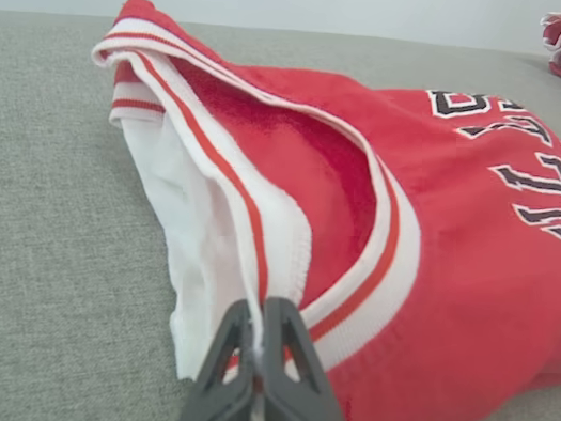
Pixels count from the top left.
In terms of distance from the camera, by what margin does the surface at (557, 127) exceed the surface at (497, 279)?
Roughly 220 millimeters.

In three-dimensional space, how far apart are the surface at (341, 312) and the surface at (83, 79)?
About 203 millimeters apart.

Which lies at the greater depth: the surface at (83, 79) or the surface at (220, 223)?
The surface at (83, 79) lies farther out.

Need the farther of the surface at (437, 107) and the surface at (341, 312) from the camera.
The surface at (437, 107) is the farther one.

